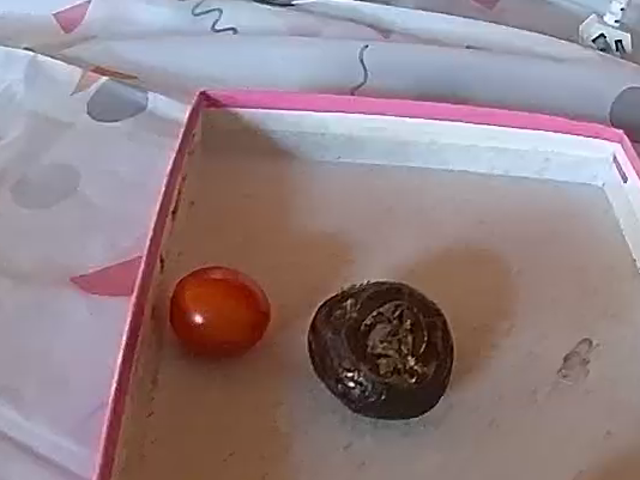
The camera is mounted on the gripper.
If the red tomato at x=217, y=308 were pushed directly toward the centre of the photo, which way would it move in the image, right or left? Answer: right
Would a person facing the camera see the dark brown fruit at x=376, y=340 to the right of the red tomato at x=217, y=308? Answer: no
